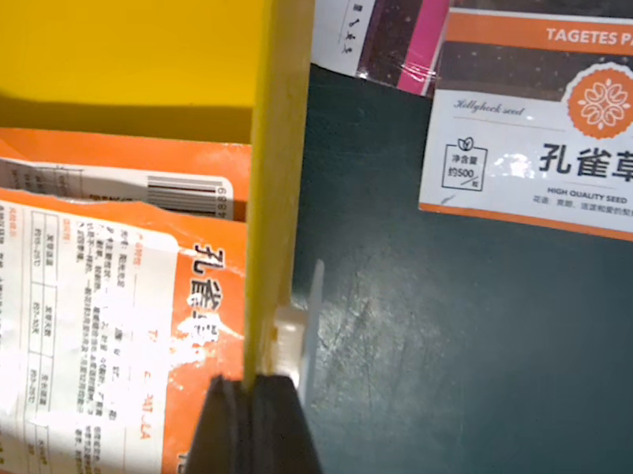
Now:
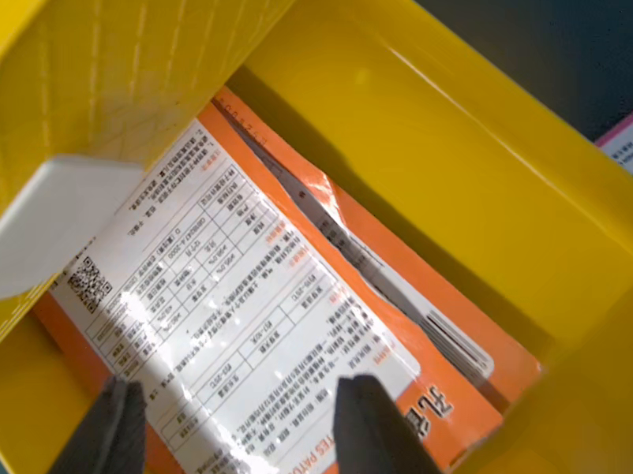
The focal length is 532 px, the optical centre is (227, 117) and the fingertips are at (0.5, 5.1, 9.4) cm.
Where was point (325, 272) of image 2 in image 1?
[43, 218]
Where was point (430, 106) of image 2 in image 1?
out of view
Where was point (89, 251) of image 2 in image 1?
out of view
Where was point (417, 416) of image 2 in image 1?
[203, 284]
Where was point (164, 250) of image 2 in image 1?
out of view
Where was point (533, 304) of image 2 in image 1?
[224, 91]
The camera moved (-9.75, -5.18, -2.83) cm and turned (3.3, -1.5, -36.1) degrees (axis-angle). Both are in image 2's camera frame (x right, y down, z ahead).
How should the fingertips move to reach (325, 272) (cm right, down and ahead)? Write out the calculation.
Match in image 1: (43, 218)
Lens distortion: small
Corrected for the turn = (43, 218) rotated by (-3.3, 1.5, 36.1) degrees = (23, 123)
Disparity in x = 23 - 325 = -302 px
Pixels from centre = 23 - 227 = -204 px
Depth = (focal length * move right - pixels from centre * move ahead) / disparity = (532 * (-9.75) - (-204) * (-2.83)) / (-302) = (-5187 - 577.32) / (-302) = -5764.32 / (-302) = 19.1 cm
Right of the camera ≈ 3.5 cm
Down from the camera ≈ 5.2 cm
Offset = (right, down, depth) - fingertips = (3.5, 5.2, 19.1) - (0.5, 5.1, 9.4) = (3.0, 0.1, 9.7) cm
Is that point where the fingertips would close? no
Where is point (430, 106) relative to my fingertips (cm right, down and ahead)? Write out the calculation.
Match in image 1: out of view, so can't triangulate
Depth by eye ≈ 20.0 cm
Right of the camera = (x - centre x) * depth / focal length = (430 - 227) * 20.0 / 532 = 7.6 cm
Down from the camera = (y - centre y) * depth / focal length = (106 - 117) * 20.0 / 532 = -0.4 cm
Offset = (right, down, depth) - fingertips = (7.6, -0.4, 20.0) - (0.5, 5.1, 9.4) = (7.1, -5.5, 10.6) cm
Is that point where the fingertips would close? no
